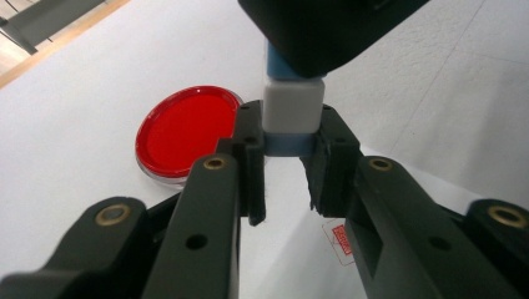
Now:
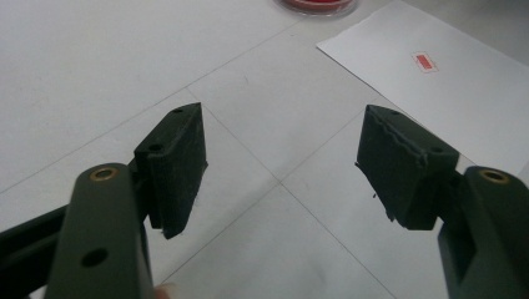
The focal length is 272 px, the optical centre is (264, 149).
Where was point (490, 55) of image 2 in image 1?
[448, 193]
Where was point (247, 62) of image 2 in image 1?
out of view
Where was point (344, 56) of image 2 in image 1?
hidden
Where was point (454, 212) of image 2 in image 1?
on the gripper
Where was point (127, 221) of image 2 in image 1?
on the gripper
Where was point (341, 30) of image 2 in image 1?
hidden
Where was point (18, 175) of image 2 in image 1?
out of view
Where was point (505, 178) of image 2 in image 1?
on the gripper
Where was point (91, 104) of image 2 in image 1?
out of view
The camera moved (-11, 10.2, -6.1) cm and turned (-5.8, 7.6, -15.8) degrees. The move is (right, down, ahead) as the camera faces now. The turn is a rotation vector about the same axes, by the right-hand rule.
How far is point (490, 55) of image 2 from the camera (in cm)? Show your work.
Match in image 1: (448, 193)
Lens distortion: small
With the camera's turn undone = (448, 193) rotated by (5.8, -7.6, 15.8) degrees = (384, 203)
Parallax in y = 203 − 55 = 148 px
Pixels from centre = 203 − 149 = 54 px
Depth = (focal length × move down − pixels from centre × move ahead) ÷ parallax = (272 × 10.2 − 54 × (-6.1)) ÷ 148 = (2774.4 − (-329.4)) ÷ 148 = 3103.8 ÷ 148 = 21.0 cm
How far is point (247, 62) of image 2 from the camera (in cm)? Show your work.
Match in image 1: out of view, so can't triangulate
Depth by eye ≈ 19.6 cm
